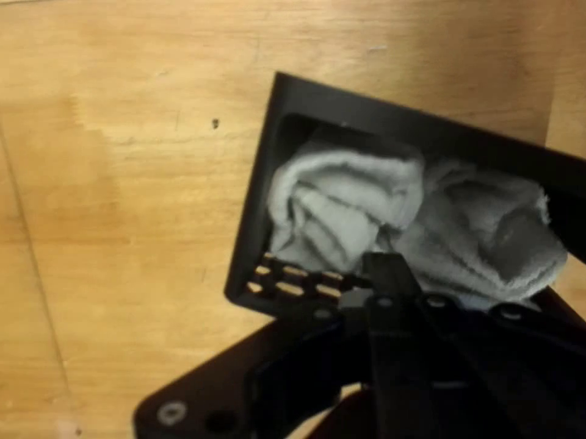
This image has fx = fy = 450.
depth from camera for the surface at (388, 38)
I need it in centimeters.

24.7

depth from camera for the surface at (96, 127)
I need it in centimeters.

28.5

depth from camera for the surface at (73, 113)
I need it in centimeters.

28.5

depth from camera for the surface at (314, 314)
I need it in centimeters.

11.9

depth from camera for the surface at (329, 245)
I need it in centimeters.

17.0

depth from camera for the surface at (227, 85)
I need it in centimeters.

26.6

